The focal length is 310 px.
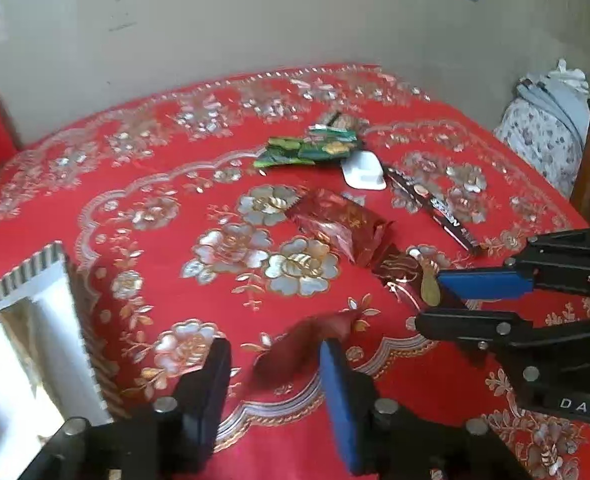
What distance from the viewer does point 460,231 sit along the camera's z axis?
0.259 m

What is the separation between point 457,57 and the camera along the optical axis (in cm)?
74.4

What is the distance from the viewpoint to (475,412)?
6.27 inches

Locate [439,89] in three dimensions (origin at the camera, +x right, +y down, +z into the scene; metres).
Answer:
(0.454, -0.478, 0.810)

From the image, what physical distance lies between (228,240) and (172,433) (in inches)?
7.72

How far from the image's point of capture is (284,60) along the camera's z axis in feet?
1.910

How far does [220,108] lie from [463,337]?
44.0cm

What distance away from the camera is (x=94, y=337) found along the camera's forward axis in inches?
6.73

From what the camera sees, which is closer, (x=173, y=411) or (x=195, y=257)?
(x=173, y=411)

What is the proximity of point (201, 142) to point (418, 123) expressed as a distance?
1.046 feet

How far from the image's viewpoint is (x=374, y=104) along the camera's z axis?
0.464m

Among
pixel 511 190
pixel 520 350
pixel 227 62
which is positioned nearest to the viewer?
pixel 520 350

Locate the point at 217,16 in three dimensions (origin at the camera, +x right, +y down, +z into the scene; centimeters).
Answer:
(-13.4, -42.8, 46.0)

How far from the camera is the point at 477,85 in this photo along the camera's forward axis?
858mm

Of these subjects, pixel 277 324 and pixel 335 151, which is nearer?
pixel 277 324

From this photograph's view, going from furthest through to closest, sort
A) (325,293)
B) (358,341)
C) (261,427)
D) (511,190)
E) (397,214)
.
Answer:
1. (511,190)
2. (397,214)
3. (325,293)
4. (358,341)
5. (261,427)

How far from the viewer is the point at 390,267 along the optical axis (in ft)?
0.530

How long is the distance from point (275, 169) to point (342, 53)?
0.489 m

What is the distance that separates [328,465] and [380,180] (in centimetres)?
26.0

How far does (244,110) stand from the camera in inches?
16.85

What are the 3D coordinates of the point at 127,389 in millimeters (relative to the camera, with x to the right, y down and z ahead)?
(-108, 95, 162)

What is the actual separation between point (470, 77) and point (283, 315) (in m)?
1.064

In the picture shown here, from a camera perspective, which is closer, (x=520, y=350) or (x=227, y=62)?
(x=520, y=350)
